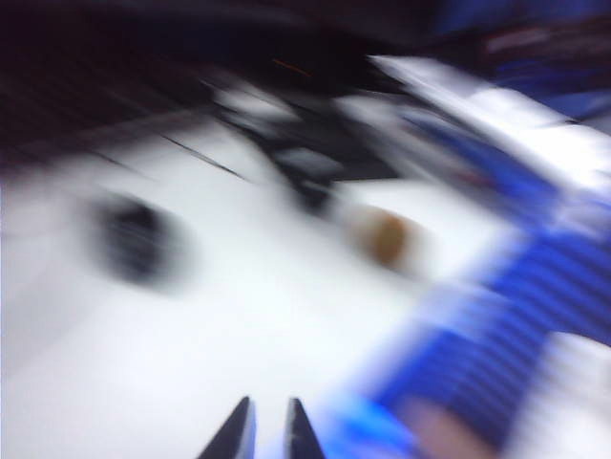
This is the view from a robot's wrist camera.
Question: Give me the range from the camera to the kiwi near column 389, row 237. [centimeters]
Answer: I'd estimate 46.1 cm.

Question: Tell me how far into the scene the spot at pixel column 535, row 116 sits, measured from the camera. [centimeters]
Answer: The depth is 76.4 cm.

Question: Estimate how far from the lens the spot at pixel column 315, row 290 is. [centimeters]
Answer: Close to 42.2 cm.

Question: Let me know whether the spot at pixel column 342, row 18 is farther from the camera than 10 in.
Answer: Yes

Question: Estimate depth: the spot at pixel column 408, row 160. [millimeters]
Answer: It's about 746 mm away.

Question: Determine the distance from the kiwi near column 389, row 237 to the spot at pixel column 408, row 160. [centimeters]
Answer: Approximately 32.3 cm.

